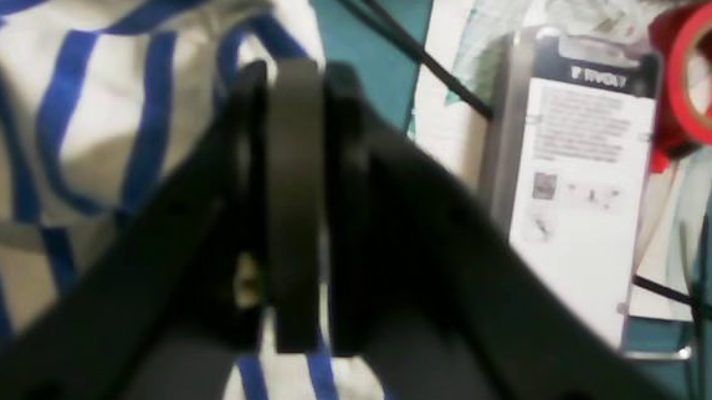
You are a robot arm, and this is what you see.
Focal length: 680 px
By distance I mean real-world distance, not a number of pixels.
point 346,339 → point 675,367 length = 19.9 centimeters
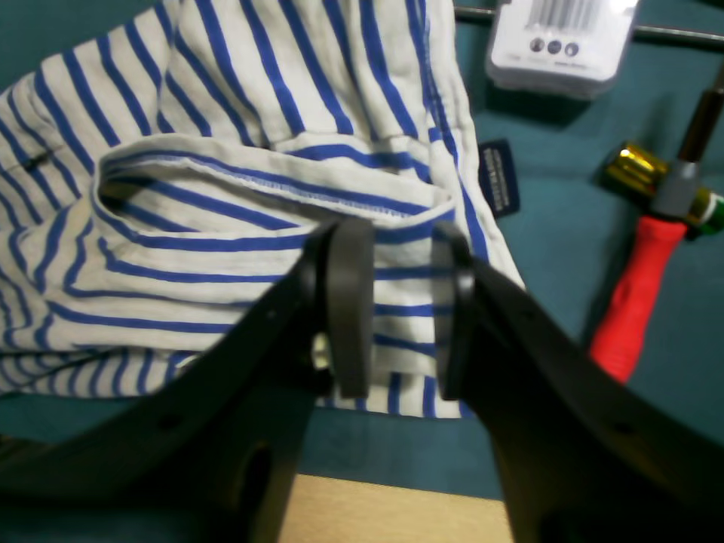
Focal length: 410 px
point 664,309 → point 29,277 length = 32.1 centimeters
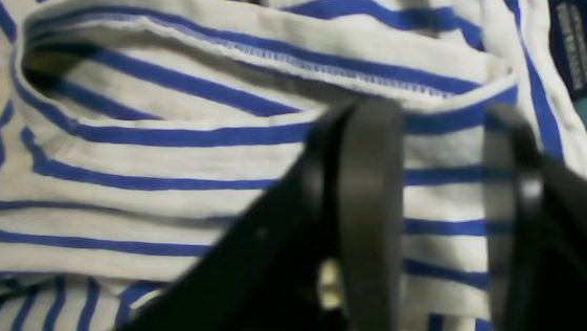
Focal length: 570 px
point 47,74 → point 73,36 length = 2.2 centimeters
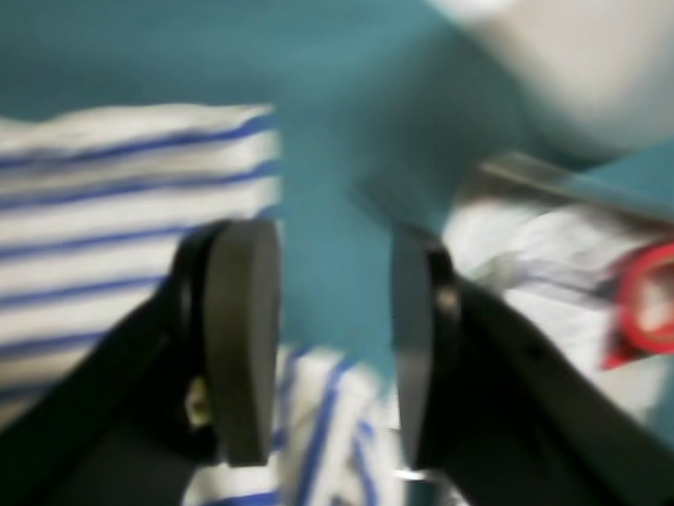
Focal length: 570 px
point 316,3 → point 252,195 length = 7.5 centimeters
